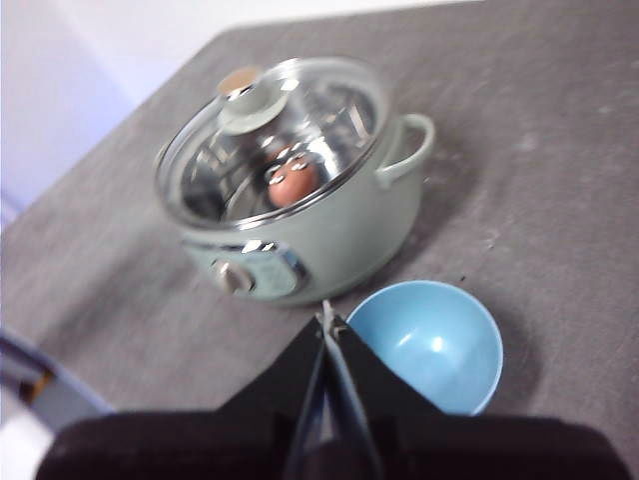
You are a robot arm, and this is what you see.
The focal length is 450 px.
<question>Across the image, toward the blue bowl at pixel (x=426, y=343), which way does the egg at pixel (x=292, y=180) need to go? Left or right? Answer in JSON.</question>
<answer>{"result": "right"}</answer>
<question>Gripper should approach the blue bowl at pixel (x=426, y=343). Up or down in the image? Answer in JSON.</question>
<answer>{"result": "down"}</answer>
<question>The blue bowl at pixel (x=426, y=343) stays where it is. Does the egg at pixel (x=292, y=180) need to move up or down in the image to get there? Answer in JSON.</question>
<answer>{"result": "down"}</answer>
